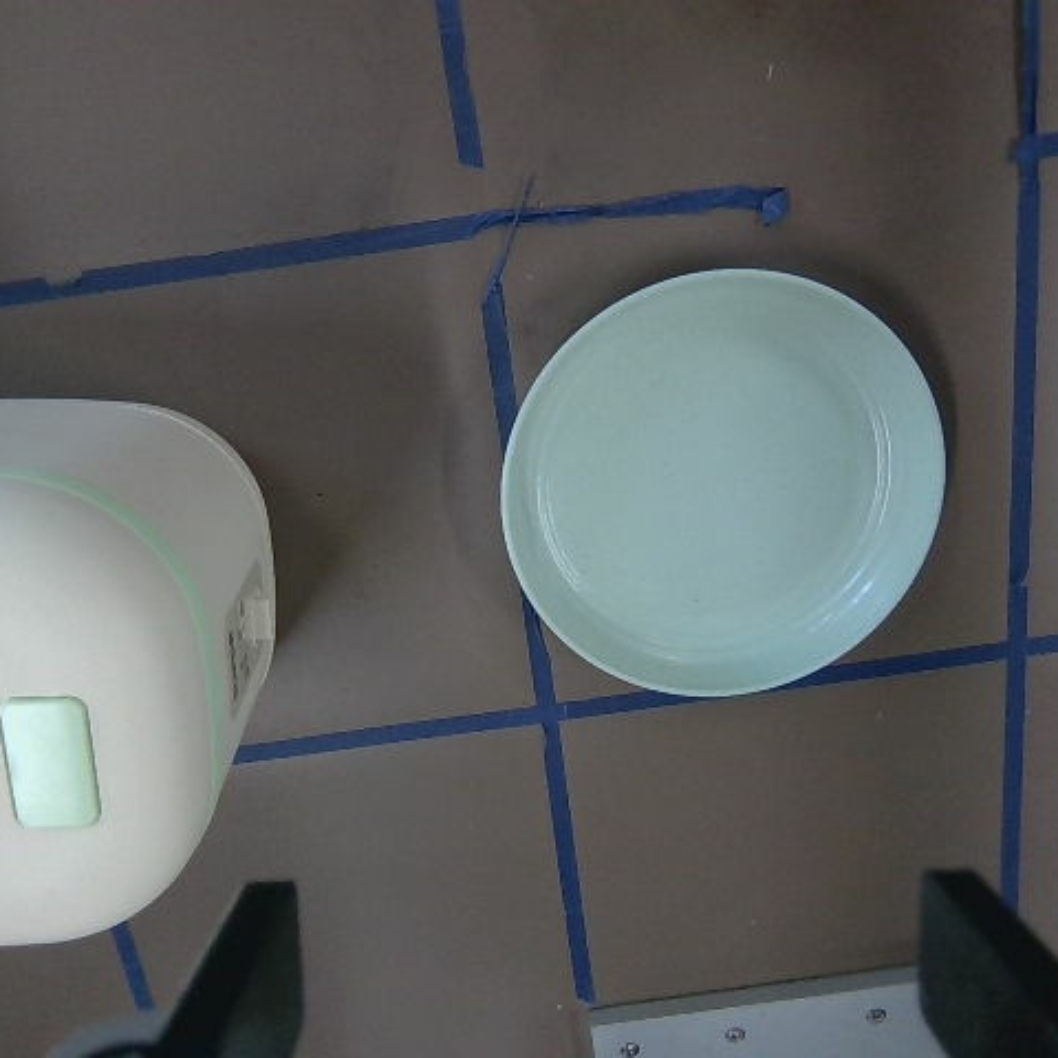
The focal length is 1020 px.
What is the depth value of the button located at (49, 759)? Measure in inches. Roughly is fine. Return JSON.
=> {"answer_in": 12}
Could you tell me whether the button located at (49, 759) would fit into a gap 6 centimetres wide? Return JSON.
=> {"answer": true}
